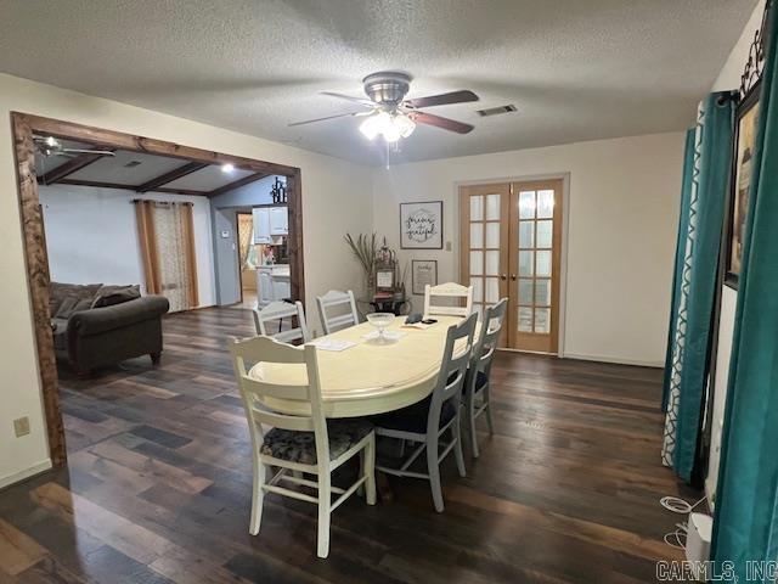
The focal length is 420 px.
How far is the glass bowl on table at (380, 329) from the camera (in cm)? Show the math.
Edge pixels: (381, 312), (381, 343)
Physical size ≈ 19.9 cm
Apparent size = 343 - 312 = 31 px
Depth = focal length · physical size / apparent size = 420 · 19.9 / 31 = 269.6 cm
